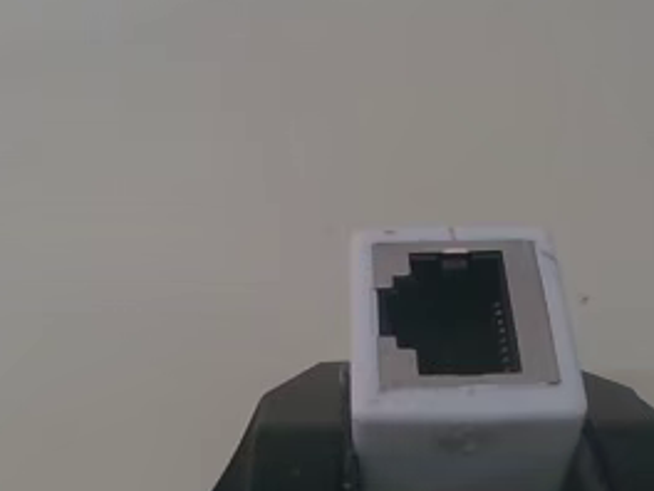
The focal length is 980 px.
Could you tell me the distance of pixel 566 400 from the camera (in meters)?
0.072

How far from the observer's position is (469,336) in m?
0.080

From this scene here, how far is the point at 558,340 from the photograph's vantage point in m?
0.077

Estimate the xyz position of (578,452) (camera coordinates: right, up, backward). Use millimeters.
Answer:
(19, -16, -74)

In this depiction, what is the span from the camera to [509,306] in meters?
0.080

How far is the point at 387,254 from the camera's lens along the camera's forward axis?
85 mm

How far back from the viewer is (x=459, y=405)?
72 mm

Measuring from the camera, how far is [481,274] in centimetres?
8.4

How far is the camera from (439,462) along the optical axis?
0.075 metres

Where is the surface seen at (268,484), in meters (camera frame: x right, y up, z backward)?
(-0.004, -0.017, -0.068)

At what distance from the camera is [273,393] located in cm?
8.1
